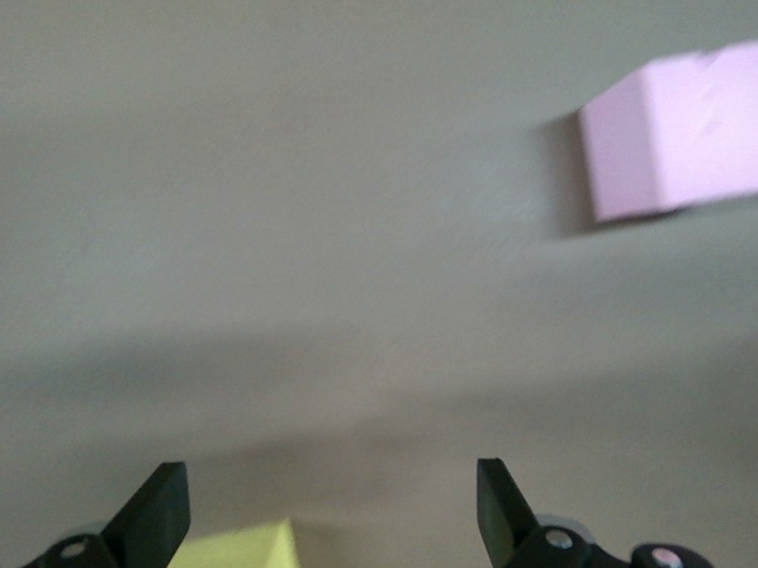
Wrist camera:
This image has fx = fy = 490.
Prompt: If the yellow-green block at pixel <252, 558> is to end up where the pink block at pixel <677, 136> is now, must it go left or right in the camera view?
Response: Right

Prompt: Scanning the picture left to right like English text, which would you reach first, the pink block at pixel <677, 136> or the yellow-green block at pixel <252, 558>?
Response: The yellow-green block

